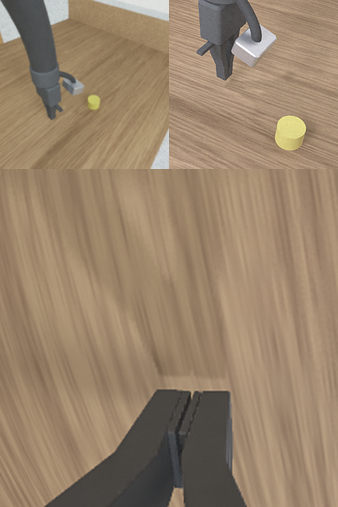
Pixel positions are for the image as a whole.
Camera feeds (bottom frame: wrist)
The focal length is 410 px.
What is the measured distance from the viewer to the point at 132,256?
4.81 inches

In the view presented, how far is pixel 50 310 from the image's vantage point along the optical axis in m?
0.14

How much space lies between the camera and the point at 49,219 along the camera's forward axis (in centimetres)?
12.6

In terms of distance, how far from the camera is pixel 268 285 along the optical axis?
115 mm

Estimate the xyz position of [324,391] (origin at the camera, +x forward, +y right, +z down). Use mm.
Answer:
(121, 47, 17)

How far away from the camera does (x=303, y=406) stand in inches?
4.91

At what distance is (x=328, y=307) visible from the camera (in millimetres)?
112

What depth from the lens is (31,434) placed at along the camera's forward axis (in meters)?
0.16

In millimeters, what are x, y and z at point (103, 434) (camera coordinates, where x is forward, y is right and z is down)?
(148, -25, 35)

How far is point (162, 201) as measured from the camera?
4.50 inches

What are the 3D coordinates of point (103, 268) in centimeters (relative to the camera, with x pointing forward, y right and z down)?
(12.6, -2.1, -2.1)

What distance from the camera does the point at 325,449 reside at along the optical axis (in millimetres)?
128
